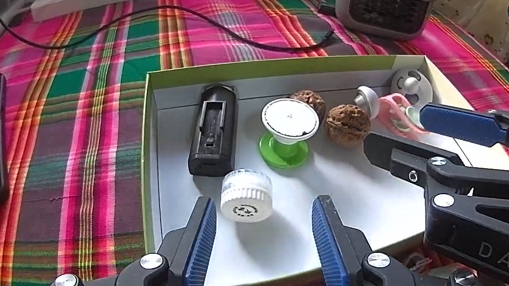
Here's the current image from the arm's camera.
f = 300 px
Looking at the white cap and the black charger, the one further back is the black charger.
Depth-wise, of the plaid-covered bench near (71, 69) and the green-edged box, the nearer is the green-edged box.
